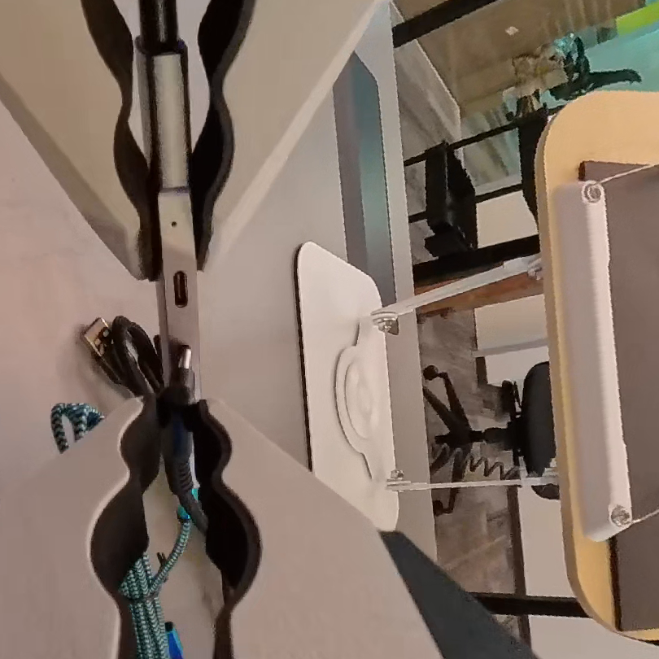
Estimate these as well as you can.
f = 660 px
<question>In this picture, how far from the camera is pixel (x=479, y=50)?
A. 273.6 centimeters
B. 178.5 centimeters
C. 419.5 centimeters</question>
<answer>C. 419.5 centimeters</answer>
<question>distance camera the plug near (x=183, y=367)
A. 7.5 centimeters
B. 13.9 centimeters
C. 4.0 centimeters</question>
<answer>B. 13.9 centimeters</answer>
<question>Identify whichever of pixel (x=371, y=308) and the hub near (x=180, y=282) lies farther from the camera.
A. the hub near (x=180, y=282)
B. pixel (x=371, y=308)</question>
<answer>B. pixel (x=371, y=308)</answer>
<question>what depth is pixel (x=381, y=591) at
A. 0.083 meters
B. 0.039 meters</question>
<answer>A. 0.083 meters</answer>
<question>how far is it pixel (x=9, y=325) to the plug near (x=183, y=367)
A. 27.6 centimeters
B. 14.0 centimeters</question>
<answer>B. 14.0 centimeters</answer>
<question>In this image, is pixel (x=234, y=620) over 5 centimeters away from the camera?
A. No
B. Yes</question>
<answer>B. Yes</answer>
